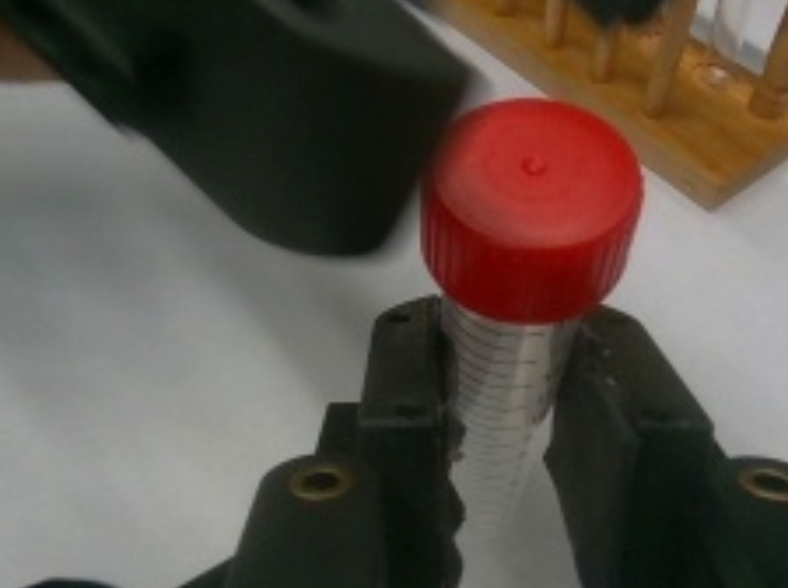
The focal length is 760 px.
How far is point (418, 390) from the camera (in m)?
0.078
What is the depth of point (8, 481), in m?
0.230
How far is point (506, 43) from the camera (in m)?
0.343
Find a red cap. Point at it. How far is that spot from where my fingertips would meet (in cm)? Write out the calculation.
Where the fingertips would meet: pixel (486, 369), depth ≈ 11.2 cm
Red cap: pixel (534, 194), depth ≈ 5.9 cm
Forward = object depth − fingertip depth = 5.9 − 11.2 = -5.3 cm
Right of the fingertips ≈ 0.0 cm
Down from the fingertips ≈ -1.7 cm
Straight-line distance = √(forward² + right² + down²) = √((-5.3)² + 0.0² + (-1.7)²) = 5.6 cm
